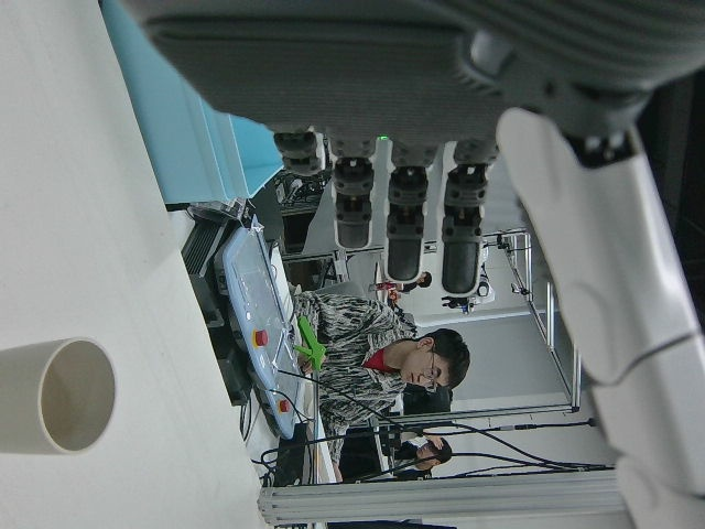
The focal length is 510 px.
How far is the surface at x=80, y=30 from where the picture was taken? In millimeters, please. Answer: 558 millimeters.
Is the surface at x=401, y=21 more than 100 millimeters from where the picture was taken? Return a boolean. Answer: False
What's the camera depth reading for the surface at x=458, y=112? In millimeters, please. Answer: 87 millimeters.
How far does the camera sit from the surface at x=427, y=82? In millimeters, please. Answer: 80 millimeters.
